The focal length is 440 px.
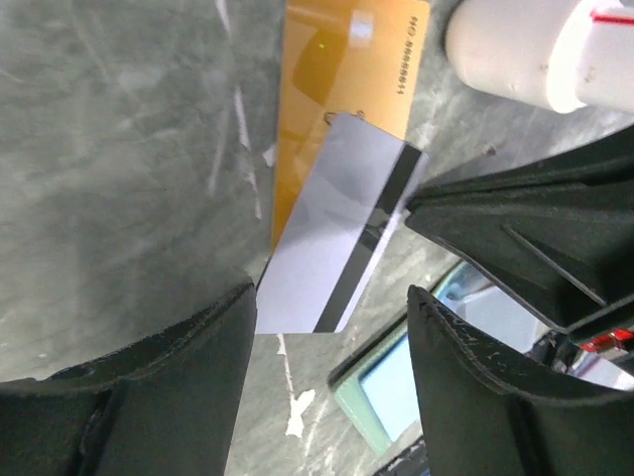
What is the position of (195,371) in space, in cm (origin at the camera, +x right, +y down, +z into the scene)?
(-2.6, 2.8, 9.3)

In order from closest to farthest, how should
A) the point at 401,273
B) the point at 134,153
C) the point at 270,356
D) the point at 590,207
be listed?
1. the point at 134,153
2. the point at 590,207
3. the point at 270,356
4. the point at 401,273

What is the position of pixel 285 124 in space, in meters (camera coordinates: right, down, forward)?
(-0.009, -0.034, 0.131)

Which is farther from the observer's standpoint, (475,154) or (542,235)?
(475,154)

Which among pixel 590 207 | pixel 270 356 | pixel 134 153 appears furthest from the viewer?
pixel 270 356

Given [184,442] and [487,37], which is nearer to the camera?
[184,442]

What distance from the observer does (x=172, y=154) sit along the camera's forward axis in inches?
4.58

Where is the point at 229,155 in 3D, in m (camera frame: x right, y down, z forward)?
(-0.025, -0.023, 0.126)

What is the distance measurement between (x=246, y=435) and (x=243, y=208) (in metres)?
0.111

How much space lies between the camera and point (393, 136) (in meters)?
0.158

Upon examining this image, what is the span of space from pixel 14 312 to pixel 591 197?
0.171 m

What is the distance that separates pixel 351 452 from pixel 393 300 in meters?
0.115

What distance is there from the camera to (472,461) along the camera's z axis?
0.070m

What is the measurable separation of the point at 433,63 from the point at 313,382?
146 mm

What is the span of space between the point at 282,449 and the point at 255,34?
18.7 cm

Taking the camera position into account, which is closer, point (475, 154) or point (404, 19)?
point (404, 19)

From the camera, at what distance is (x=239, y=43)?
112 mm

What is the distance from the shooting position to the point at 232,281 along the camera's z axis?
0.484 feet

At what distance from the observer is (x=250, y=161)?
13.0cm

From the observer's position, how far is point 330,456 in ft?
0.816

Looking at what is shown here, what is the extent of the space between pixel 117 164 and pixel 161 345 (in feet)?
0.153

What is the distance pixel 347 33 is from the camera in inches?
5.03

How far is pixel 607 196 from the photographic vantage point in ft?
0.441
